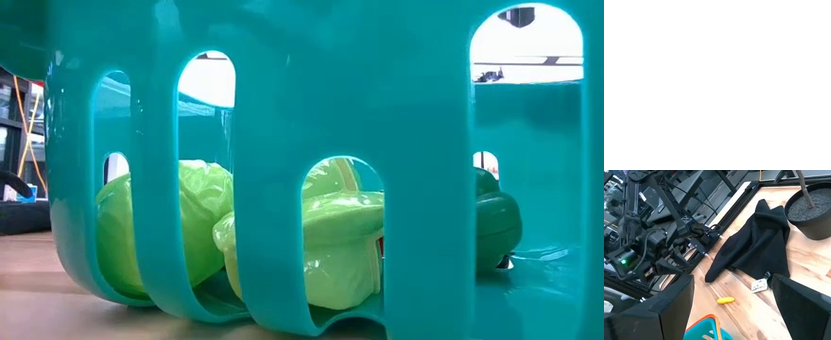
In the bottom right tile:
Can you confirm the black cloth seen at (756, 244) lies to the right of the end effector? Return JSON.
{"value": true}

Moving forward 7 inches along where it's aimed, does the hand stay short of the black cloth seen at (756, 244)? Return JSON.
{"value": true}

